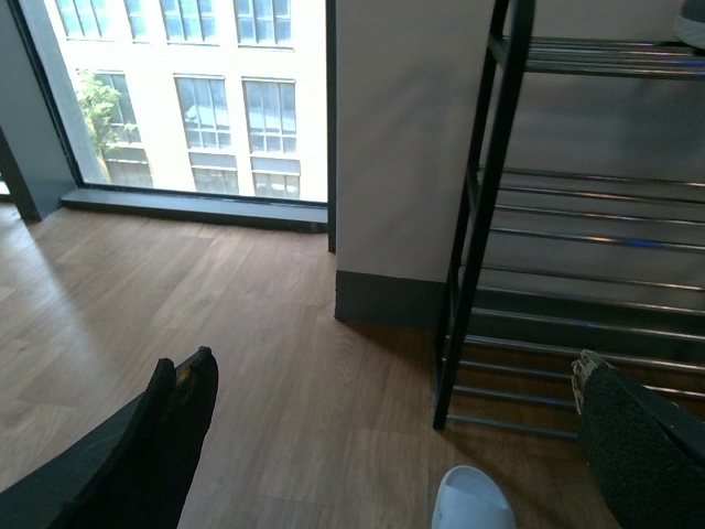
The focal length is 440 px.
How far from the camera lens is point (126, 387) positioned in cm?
73.5

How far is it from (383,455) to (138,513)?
2.025 ft

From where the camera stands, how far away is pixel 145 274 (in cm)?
101.5

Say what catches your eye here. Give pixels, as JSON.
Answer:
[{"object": "rack", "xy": [595, 236]}, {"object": "floor-length window", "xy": [199, 99]}]

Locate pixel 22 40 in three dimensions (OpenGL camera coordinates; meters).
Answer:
(-0.835, 0.582, -1.106)

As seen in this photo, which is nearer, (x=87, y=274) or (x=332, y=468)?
(x=332, y=468)

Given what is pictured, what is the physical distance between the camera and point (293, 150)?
1.17 m

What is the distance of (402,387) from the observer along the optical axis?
73.6 centimetres

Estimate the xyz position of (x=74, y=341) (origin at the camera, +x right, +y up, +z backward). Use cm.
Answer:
(-52.7, -13.4, -82.7)

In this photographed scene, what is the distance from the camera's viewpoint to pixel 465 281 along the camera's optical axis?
0.50 m

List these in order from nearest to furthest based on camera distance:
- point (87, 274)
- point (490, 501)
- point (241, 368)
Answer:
point (490, 501) → point (241, 368) → point (87, 274)

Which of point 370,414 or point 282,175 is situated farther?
point 282,175

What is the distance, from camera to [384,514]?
0.57 m

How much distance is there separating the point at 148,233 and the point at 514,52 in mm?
1071

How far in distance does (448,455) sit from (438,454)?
1.4cm

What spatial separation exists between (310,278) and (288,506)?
515 mm

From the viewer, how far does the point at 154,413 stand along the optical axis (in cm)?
7.4

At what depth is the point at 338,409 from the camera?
2.289 ft
